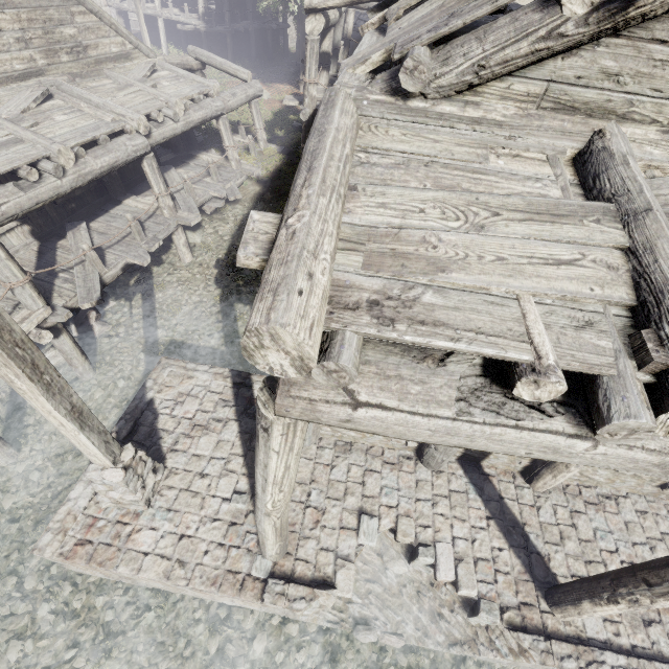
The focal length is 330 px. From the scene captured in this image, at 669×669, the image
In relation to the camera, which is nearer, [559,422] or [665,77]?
[559,422]

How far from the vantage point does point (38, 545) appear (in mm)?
5199

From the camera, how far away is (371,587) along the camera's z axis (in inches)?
242

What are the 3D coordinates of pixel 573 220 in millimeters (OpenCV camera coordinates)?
(1601, -767, 2242)

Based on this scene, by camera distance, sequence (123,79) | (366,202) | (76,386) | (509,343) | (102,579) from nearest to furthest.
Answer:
(509,343)
(366,202)
(102,579)
(76,386)
(123,79)

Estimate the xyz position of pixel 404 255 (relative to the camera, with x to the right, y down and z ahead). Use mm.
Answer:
(438, -497, 2107)

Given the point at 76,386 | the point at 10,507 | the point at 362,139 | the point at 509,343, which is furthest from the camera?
the point at 76,386

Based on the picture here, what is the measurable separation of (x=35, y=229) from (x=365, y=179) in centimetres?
1050

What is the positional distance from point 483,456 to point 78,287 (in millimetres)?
9828

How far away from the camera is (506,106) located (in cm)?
273

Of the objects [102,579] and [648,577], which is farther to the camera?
[102,579]

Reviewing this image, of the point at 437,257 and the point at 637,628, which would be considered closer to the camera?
the point at 437,257

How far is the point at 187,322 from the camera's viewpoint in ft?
33.2

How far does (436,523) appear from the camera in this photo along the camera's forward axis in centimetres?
605

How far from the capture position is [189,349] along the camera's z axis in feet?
31.5

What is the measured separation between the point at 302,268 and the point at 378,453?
19.2 feet

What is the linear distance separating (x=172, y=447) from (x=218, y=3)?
34190 mm

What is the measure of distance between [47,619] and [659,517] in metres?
11.4

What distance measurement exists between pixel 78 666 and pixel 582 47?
10059 mm

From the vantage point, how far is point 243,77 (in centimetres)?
1287

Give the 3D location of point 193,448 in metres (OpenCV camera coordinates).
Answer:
(-2.75, 2.24, 6.54)

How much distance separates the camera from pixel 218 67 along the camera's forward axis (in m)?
12.9

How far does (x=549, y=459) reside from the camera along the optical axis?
2049 millimetres
